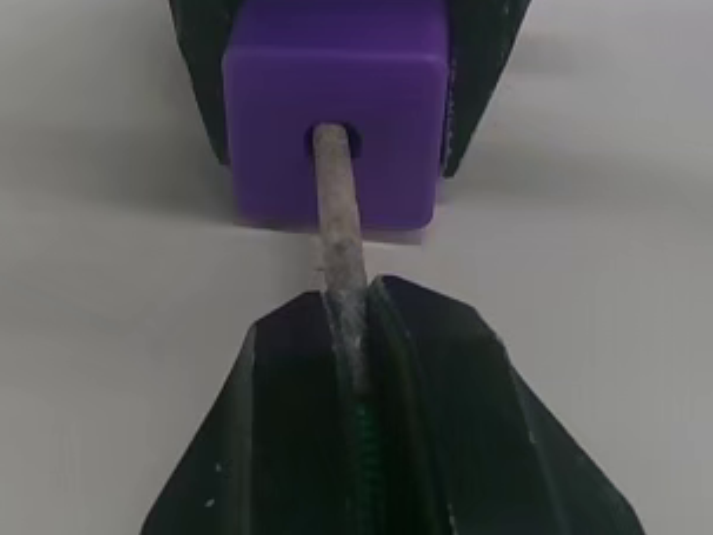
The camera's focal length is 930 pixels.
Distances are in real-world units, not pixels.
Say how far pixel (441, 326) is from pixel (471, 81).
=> Best guess: 0.055 m.
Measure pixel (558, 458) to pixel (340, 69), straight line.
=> Best guess: 0.062 m.
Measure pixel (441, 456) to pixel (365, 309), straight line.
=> Best guess: 0.028 m.
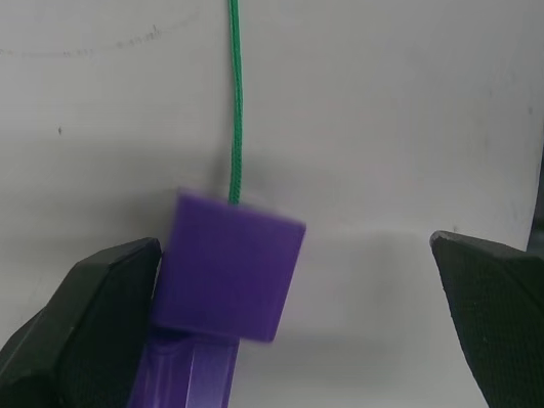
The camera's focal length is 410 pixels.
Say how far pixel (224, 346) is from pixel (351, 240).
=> Best guess: 0.044 m.
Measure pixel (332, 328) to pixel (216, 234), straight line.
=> Best guess: 0.044 m.
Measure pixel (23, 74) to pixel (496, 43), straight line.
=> Best guess: 0.131 m.
